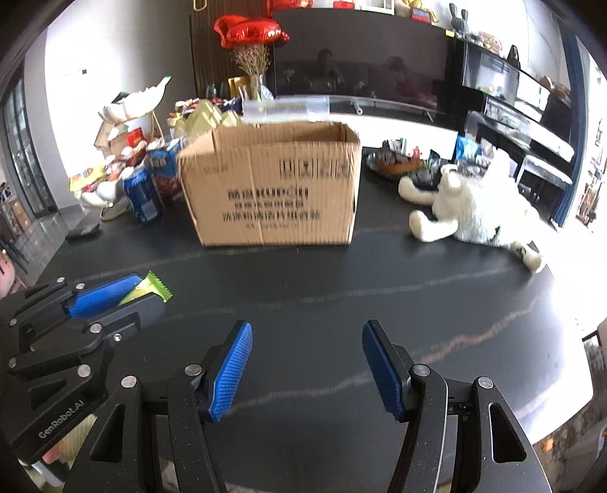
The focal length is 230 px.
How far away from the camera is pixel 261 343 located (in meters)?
0.24

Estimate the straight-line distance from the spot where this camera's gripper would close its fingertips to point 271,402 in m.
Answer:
0.13

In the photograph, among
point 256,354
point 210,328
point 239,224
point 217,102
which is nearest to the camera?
point 256,354

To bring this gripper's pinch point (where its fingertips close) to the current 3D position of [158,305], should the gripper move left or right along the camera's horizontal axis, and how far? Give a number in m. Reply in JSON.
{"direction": "left", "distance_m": 0.089}

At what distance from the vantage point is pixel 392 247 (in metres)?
0.34

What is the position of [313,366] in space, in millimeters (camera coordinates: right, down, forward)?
(6, 109, 226)

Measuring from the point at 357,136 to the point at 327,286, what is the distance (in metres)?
0.20

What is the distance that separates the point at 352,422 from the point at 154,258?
0.38 metres

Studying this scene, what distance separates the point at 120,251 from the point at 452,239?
2.045 feet

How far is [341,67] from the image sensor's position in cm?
115.4

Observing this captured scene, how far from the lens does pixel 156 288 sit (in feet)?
0.42

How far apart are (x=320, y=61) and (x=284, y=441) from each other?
1784 millimetres

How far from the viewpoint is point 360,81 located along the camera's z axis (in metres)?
1.22

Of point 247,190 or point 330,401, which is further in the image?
point 247,190

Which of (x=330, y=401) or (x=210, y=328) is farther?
(x=210, y=328)

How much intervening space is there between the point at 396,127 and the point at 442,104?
1.872 ft

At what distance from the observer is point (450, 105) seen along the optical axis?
1148mm

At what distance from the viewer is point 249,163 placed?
250 mm

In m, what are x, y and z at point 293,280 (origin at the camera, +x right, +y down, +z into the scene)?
(-0.018, 0.025, 0.305)

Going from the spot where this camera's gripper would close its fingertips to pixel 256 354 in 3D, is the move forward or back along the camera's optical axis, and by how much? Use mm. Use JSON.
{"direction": "forward", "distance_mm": 106}

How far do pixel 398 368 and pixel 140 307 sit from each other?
0.13 meters

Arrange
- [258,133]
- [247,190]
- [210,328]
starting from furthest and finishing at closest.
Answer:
[258,133]
[247,190]
[210,328]

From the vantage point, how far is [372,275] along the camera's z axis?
30.8 cm

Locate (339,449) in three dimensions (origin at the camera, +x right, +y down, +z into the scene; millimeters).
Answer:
(30, 175, 164)

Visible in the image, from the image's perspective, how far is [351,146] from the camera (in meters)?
0.24

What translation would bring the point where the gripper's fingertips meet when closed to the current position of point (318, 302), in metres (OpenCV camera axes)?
(0.013, 0.013, 0.152)
